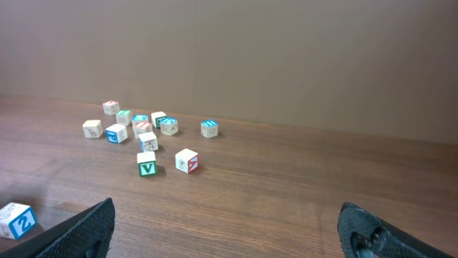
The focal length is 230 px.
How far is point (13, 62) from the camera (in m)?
0.695
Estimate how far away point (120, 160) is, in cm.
43.6
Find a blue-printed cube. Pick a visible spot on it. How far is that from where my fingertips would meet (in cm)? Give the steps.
Where the fingertips would meet: pixel (226, 213), depth ≈ 9.5 cm
Blue-printed cube: pixel (18, 218), depth ≈ 27.5 cm
Forward = object depth − fingertip depth = 27.5 − 9.5 = 18.0 cm
Right of the fingertips ≈ -24.9 cm
Down from the fingertips ≈ 7.3 cm
Distance = √(forward² + right² + down²) = √(18.0² + (-24.9)² + 7.3²) = 31.6 cm
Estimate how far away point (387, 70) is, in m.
0.504
